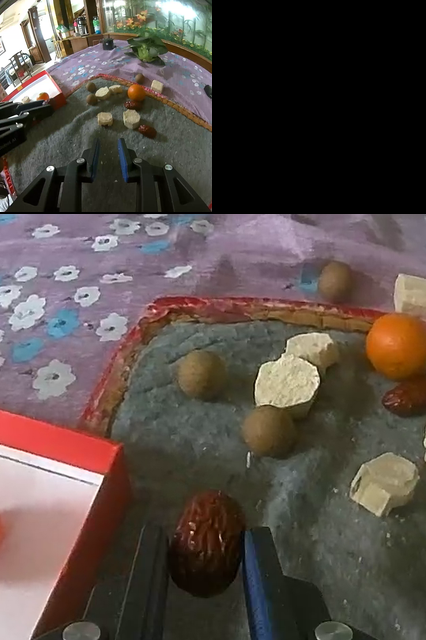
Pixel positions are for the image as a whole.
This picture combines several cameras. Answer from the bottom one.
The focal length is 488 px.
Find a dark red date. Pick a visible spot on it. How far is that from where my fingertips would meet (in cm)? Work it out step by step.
Where the fingertips would meet: pixel (202, 554), depth ≈ 13.1 cm
Dark red date: pixel (206, 554), depth ≈ 12.1 cm
Forward = object depth - fingertip depth = 12.1 - 13.1 = -1.0 cm
Right of the fingertips ≈ 0.1 cm
Down from the fingertips ≈ -0.2 cm
Straight-line distance = √(forward² + right² + down²) = √((-1.0)² + 0.1² + (-0.2)²) = 1.0 cm
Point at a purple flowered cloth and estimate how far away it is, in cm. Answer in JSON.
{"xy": [19, 259], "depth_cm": 32.2}
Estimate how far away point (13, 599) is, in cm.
15.8
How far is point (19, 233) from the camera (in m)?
0.349
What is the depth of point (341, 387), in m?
0.230
